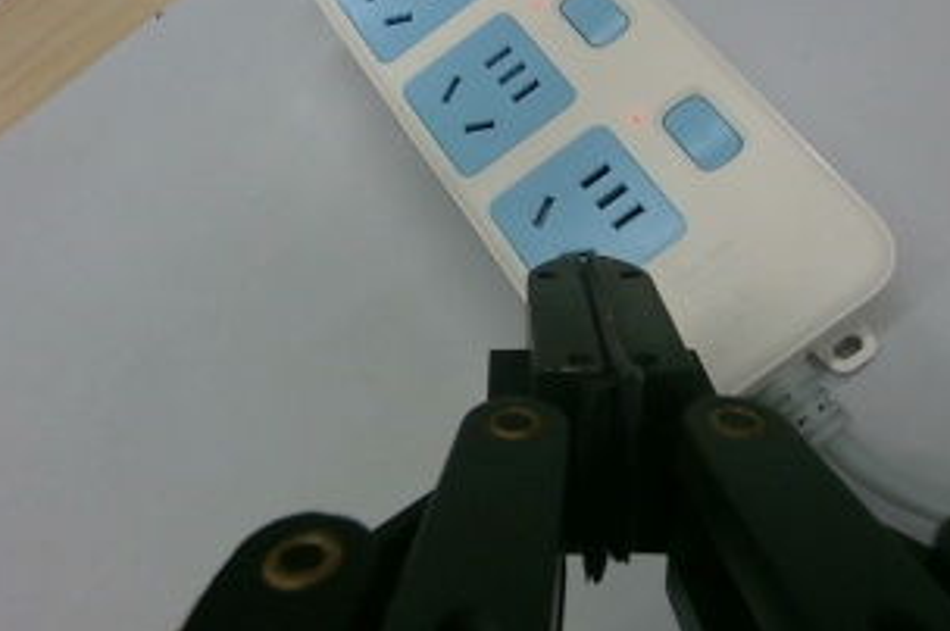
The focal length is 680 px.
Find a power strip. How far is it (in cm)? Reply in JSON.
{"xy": [604, 145], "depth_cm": 15.7}
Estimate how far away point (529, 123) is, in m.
0.16
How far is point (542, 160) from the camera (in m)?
0.16
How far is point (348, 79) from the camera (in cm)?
21.8
